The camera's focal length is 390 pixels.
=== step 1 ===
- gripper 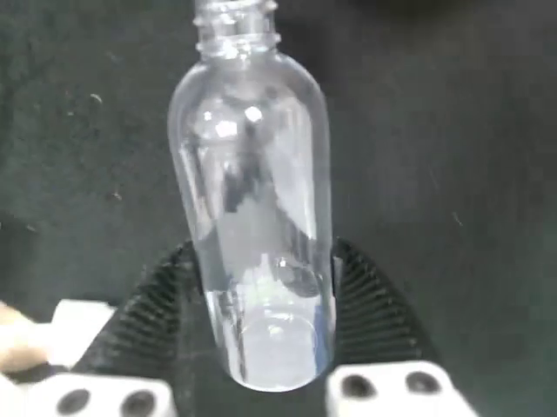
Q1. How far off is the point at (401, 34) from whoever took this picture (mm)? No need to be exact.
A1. 125 millimetres from the camera.

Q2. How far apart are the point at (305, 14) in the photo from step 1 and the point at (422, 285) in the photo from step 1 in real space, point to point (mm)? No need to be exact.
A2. I get 114 millimetres.

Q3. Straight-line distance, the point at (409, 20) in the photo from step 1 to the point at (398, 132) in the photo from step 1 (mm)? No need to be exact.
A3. It comes to 35 millimetres.

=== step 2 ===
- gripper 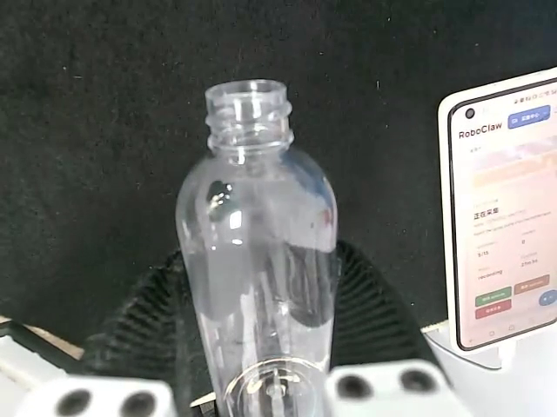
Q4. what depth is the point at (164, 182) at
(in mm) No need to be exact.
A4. Its depth is about 184 millimetres.

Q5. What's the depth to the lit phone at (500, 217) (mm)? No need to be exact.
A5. The lit phone at (500, 217) sits about 217 millimetres away.

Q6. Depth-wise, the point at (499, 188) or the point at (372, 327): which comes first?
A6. The point at (372, 327) is nearer the lens.

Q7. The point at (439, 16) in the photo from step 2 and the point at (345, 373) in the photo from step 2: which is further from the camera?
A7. The farther one is the point at (439, 16) in the photo from step 2.

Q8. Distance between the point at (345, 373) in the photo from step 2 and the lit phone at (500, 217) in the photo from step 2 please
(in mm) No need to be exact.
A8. Roughly 177 millimetres in a straight line.

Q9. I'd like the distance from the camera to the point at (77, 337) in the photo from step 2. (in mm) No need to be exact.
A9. Roughly 203 millimetres from the viewpoint.

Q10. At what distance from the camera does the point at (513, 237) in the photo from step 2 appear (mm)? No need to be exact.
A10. The depth is 223 millimetres.

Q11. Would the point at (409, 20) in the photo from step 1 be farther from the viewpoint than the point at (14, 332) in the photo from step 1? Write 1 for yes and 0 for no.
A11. 0

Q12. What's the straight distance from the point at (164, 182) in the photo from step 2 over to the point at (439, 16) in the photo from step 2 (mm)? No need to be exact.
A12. Around 146 millimetres.

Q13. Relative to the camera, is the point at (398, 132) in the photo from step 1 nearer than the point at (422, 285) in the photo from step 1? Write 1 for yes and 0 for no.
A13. 1

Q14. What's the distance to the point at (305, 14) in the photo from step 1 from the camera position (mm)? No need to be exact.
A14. Approximately 119 millimetres.

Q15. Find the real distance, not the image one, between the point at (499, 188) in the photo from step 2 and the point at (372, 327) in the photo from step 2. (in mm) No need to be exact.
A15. Roughly 155 millimetres.

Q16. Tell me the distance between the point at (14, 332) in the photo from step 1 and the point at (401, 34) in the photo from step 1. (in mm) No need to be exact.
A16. The distance is about 182 millimetres.

